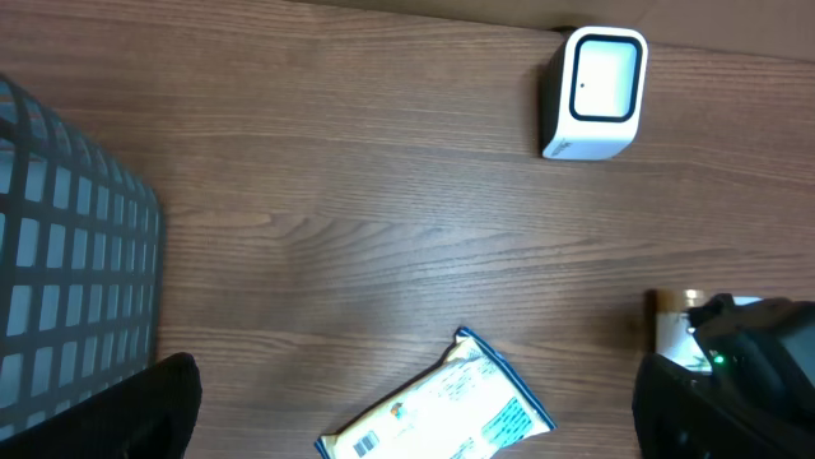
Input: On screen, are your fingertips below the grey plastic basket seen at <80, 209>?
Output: Yep.
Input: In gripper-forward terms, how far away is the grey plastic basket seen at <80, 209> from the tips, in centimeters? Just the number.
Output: 17.6
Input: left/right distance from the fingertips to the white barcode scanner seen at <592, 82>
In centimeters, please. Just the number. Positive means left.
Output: -18.5
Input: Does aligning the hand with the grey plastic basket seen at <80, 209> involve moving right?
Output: Nope.
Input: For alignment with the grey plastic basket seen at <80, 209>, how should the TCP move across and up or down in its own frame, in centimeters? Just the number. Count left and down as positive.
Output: (21.6, 3.4)
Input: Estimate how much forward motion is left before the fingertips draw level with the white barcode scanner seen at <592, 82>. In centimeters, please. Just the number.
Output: 37.2
